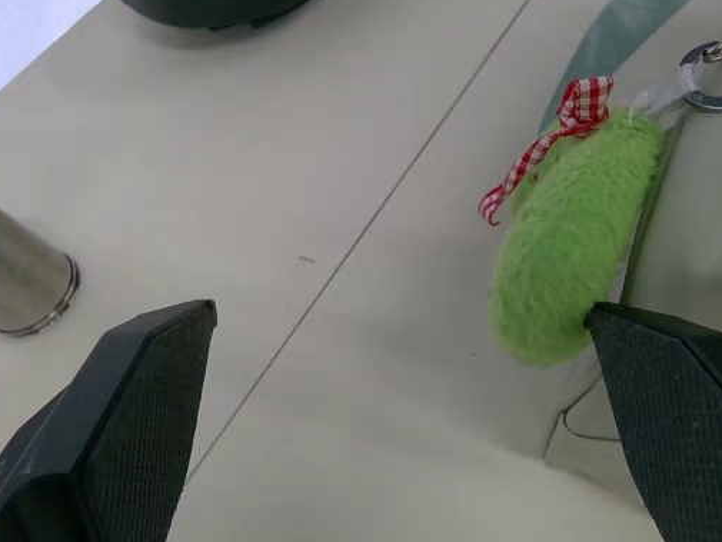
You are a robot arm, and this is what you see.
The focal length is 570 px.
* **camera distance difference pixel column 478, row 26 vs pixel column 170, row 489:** 29.6 centimeters
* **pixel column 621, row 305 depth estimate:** 10.5 centimeters
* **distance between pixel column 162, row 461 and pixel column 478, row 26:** 36.7 centimeters
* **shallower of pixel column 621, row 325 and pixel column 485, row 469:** Pixel column 621, row 325
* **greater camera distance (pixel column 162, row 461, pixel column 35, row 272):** Pixel column 35, row 272
